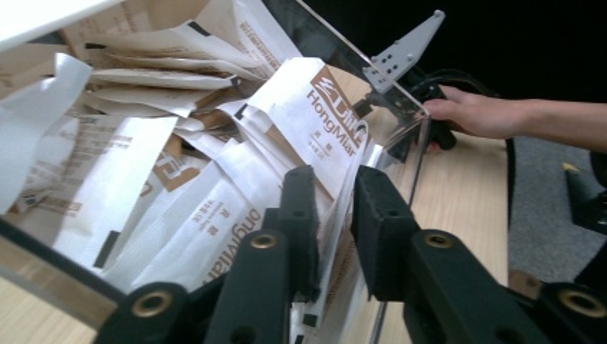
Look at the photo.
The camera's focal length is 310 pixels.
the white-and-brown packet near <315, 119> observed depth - 0.13 metres.
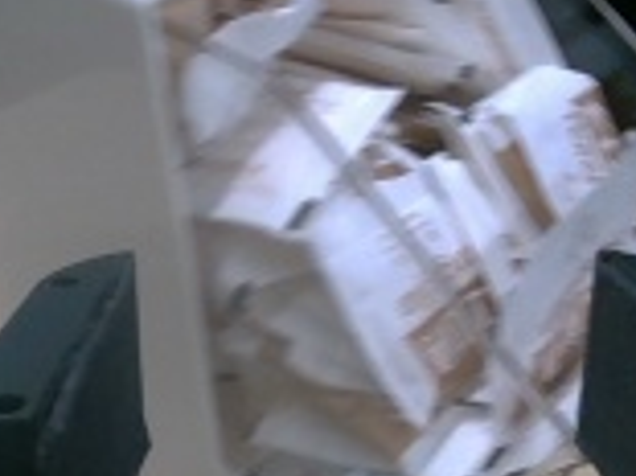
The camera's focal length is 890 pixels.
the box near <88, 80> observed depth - 0.19 metres.
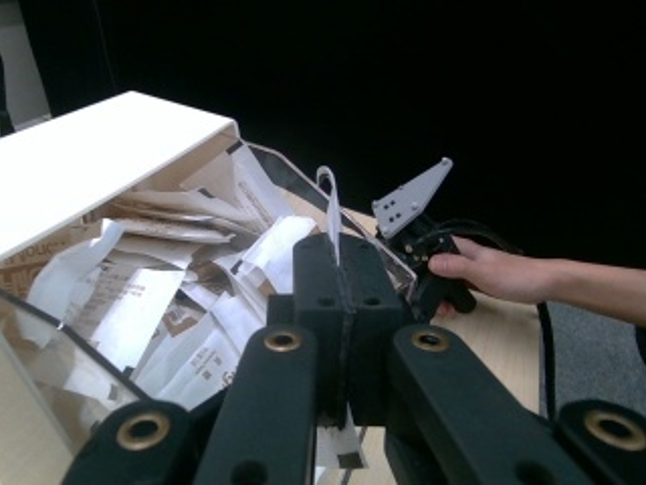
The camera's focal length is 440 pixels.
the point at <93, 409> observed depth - 0.14 metres.
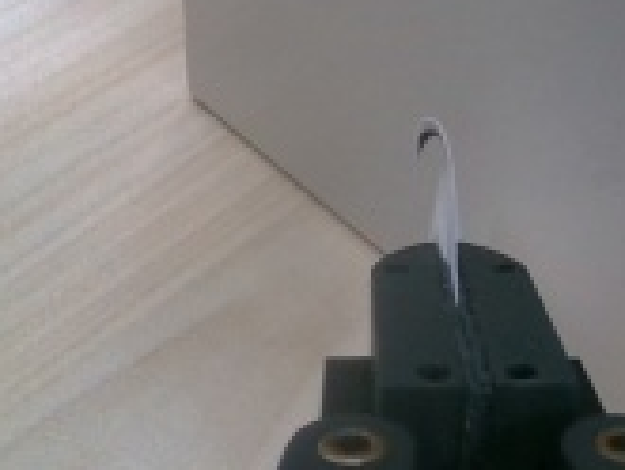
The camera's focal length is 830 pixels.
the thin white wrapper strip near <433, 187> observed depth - 0.15 metres.
